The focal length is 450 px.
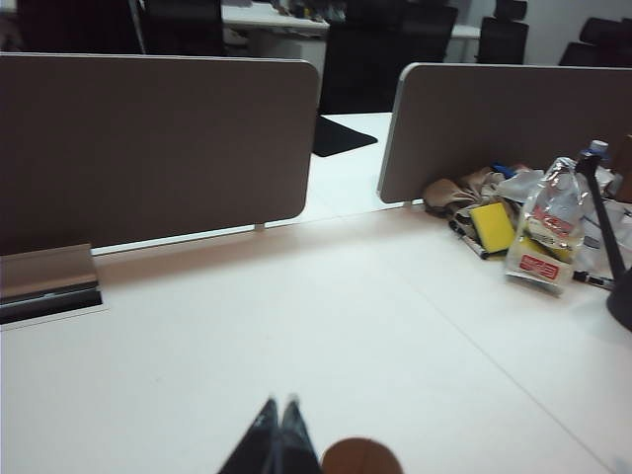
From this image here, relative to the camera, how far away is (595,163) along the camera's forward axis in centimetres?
90.2

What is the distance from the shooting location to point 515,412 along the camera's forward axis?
62.4cm

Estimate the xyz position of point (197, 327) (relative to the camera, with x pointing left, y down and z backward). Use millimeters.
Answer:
(195, 137, -688)

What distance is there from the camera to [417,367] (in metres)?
0.672

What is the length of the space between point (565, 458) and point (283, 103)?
0.692 meters

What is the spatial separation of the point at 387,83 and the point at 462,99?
1.693 meters

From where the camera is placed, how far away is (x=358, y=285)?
82.8 cm

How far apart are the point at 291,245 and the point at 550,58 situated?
4354mm

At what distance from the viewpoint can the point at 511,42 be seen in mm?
3910

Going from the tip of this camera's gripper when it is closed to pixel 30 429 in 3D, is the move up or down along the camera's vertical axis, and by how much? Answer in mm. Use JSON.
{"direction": "down", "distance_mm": 183}

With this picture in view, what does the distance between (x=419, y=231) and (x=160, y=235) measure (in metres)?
0.560

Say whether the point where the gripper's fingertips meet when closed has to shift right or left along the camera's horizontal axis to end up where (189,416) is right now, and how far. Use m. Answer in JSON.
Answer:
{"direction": "left", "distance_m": 0.159}

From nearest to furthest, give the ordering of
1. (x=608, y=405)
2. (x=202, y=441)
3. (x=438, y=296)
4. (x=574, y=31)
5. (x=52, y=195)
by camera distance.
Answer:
1. (x=202, y=441)
2. (x=608, y=405)
3. (x=52, y=195)
4. (x=438, y=296)
5. (x=574, y=31)

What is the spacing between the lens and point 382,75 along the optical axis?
100.39 inches

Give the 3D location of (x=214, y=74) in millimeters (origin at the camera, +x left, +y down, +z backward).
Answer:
(178, -266, -730)

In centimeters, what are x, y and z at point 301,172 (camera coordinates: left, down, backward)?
(4.7, -13.5, -91.5)

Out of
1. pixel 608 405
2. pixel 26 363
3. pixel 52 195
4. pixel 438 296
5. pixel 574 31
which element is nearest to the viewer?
pixel 26 363

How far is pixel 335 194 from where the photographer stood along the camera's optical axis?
3.774 ft

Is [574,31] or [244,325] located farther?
[574,31]

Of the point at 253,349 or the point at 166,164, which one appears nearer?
the point at 253,349

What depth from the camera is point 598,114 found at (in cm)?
119.4

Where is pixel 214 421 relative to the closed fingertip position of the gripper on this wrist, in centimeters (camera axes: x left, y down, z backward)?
(12.6, 18.8, -46.1)

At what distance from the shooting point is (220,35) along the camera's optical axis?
2.852 metres

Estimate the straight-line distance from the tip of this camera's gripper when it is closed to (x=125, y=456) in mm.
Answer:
507

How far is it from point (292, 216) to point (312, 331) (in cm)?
32.6

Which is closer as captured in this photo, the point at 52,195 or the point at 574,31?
the point at 52,195

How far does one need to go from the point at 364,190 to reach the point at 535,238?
0.450 meters
